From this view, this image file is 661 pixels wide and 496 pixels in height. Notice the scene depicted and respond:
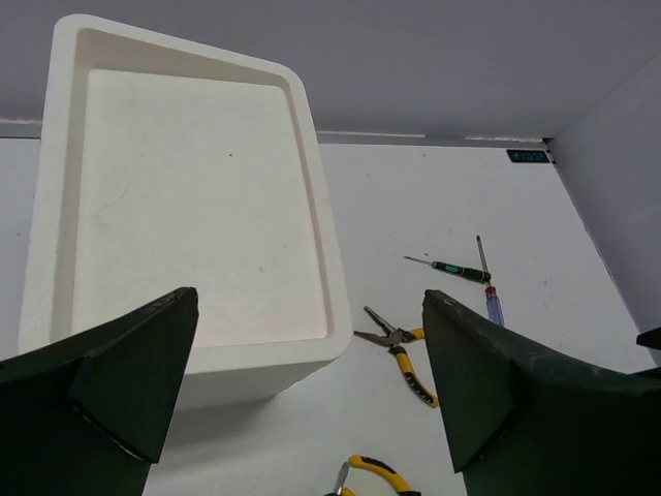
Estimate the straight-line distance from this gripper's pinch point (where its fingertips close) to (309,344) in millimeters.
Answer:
128

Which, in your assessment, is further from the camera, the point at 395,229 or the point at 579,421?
the point at 395,229

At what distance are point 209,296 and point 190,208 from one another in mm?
69

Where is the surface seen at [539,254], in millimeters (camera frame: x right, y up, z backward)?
(392, -5, -729)

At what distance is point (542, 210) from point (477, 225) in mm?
174

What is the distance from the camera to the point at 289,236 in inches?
12.43

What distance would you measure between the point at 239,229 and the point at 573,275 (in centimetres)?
67.8

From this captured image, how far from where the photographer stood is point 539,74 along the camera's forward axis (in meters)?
0.69

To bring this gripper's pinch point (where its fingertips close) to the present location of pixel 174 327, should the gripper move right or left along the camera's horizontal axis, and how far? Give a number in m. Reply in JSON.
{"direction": "left", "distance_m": 0.042}

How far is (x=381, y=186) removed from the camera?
0.69m

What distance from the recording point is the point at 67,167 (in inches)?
9.94

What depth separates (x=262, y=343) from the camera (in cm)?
25.6

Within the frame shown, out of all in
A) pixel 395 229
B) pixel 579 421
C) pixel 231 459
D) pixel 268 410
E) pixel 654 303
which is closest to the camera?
pixel 579 421

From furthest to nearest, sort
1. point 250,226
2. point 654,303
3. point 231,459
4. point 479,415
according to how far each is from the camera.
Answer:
point 654,303 > point 231,459 > point 250,226 > point 479,415

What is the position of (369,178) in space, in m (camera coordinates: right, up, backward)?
(0.078, 0.124, -0.685)

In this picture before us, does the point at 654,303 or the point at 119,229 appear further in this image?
the point at 654,303

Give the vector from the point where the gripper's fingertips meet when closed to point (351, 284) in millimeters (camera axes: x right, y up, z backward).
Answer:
(47, -31, -439)

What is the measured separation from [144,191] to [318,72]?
389 mm

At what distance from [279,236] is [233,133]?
0.330ft

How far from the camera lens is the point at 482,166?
2.568 feet

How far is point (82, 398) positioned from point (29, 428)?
14 mm

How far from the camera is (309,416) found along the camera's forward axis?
49.4cm

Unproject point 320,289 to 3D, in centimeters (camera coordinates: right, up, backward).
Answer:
(-0.2, -2.8, -30.3)

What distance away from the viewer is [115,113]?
0.31 metres

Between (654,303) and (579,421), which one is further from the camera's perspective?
(654,303)

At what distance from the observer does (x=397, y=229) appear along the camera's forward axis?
65.4 cm

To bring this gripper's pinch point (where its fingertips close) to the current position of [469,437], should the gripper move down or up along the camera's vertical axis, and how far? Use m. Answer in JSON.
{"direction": "down", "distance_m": 0.030}
